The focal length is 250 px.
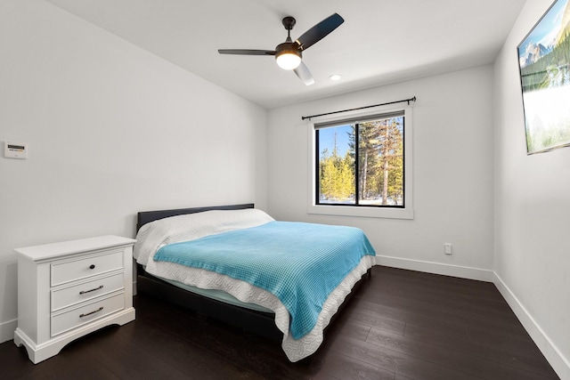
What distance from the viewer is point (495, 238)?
2.87 m

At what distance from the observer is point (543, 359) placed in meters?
1.60

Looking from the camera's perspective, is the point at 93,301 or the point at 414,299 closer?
the point at 93,301

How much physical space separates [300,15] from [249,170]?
256 cm

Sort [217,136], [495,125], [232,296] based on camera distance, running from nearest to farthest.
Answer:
[232,296] < [495,125] < [217,136]

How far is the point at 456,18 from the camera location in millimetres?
2188

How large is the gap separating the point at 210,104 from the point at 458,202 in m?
3.56

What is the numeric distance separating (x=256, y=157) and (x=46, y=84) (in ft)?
9.21

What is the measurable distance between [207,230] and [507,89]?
339cm

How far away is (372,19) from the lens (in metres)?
2.19

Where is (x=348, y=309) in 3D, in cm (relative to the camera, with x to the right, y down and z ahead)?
(59, 111, 229)

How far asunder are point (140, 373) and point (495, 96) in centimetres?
420

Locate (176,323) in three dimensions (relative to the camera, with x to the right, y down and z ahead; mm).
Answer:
(-895, 1105, 2039)

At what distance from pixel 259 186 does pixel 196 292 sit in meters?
2.61

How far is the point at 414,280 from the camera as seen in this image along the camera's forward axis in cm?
297

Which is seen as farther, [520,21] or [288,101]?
[288,101]

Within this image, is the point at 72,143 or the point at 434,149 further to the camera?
the point at 434,149

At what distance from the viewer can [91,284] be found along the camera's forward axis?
1854mm

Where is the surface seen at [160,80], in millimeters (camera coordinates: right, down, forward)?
(-1446, -1275, 2869)

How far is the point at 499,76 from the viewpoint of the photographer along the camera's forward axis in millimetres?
2715

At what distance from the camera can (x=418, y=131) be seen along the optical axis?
335 centimetres

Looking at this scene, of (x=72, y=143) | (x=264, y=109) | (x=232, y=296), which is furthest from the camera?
(x=264, y=109)

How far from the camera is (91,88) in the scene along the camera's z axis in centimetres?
228
